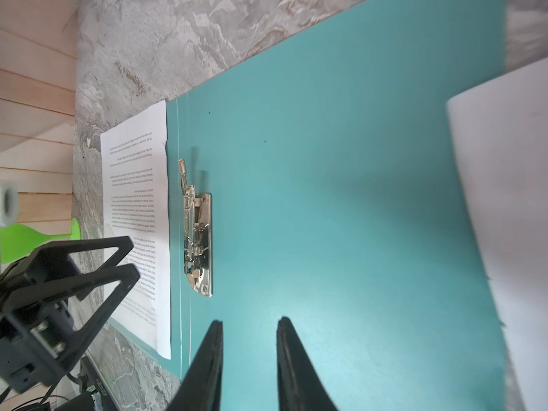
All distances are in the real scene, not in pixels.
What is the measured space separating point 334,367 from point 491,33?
193 mm

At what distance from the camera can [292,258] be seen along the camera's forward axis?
0.585 ft

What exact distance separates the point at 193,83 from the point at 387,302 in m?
0.253

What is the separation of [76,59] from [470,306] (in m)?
0.716

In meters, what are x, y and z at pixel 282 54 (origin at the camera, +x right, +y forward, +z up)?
(0.005, 0.179, 0.110)

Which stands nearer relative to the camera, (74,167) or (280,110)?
(280,110)

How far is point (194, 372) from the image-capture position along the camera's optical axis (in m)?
0.065

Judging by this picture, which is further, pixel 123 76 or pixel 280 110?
pixel 123 76

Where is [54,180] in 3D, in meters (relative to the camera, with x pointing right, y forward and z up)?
(-0.547, 0.505, 0.059)

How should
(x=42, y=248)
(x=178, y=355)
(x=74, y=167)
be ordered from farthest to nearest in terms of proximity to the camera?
1. (x=74, y=167)
2. (x=178, y=355)
3. (x=42, y=248)

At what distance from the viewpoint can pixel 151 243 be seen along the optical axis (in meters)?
0.289

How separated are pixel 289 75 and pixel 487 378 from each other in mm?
199

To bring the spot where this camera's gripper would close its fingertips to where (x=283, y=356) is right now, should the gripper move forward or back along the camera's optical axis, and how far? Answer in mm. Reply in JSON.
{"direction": "back", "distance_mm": 18}

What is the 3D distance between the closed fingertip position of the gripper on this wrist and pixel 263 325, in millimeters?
109

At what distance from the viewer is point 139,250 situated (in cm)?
30.7

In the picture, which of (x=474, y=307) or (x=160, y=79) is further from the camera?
(x=160, y=79)

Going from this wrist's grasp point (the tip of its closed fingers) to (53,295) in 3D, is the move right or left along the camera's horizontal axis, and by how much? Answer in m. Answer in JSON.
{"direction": "left", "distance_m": 0.142}

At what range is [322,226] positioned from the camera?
6.52 inches

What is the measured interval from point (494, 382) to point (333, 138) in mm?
141

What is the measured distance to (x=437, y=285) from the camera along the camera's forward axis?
0.134 m

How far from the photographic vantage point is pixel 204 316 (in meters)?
0.233

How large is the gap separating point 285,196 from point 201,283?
128mm

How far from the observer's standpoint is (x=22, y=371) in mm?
139

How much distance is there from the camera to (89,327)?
0.531 ft

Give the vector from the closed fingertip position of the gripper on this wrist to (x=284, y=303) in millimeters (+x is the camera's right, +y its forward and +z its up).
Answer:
(21, 88, -23)

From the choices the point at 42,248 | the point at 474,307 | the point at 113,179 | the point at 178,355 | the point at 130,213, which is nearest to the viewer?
the point at 474,307

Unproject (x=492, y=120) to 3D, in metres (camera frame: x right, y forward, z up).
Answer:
(0.101, 0.122, 0.037)
